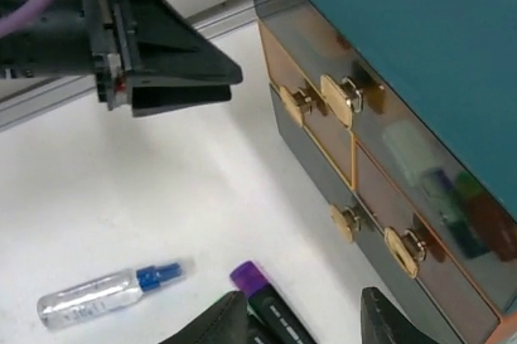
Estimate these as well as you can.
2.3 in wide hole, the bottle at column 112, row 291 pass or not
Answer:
Yes
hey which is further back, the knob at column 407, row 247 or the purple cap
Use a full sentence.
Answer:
From the camera's viewpoint, the farther of the knob at column 407, row 247 and the purple cap is the purple cap.
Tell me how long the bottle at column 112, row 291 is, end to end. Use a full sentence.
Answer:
The longest measurement of the bottle at column 112, row 291 is around 5.1 in.
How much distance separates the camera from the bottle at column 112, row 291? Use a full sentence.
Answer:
Judging by eye, the bottle at column 112, row 291 is 17.9 in from the camera.
